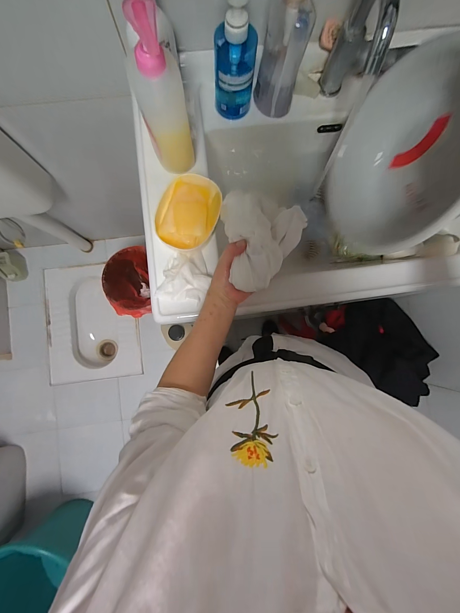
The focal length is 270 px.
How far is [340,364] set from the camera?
0.446 m

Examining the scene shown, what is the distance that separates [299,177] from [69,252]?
130.5cm

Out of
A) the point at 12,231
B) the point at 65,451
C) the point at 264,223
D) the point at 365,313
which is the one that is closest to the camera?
the point at 264,223

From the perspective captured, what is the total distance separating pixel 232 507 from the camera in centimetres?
18.9

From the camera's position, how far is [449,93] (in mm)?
407

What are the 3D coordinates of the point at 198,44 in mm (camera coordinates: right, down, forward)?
(-55, -467, 477)

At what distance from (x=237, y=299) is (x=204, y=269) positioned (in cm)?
9.2

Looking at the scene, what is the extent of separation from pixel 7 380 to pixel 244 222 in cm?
159.1

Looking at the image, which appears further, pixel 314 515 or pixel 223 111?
pixel 223 111

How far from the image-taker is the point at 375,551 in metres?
0.162

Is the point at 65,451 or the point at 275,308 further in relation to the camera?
the point at 65,451

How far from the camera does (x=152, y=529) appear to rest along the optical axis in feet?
0.640

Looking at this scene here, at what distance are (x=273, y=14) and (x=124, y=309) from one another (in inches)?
38.85

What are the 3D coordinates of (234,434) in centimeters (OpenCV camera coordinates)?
(0.4, 11.3, 23.6)

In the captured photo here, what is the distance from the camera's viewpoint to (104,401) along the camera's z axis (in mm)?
1362

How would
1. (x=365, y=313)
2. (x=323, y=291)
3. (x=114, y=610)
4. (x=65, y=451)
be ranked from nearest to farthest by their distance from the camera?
1. (x=114, y=610)
2. (x=323, y=291)
3. (x=365, y=313)
4. (x=65, y=451)

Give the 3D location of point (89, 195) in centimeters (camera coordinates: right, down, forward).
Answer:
(-64.3, -50.7, 122.4)

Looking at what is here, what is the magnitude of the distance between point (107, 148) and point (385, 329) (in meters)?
1.364

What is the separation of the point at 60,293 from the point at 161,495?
1436mm

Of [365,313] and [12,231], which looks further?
[12,231]

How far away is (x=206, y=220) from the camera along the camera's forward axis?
468mm

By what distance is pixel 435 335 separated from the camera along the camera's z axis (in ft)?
2.953

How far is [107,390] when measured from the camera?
4.501ft
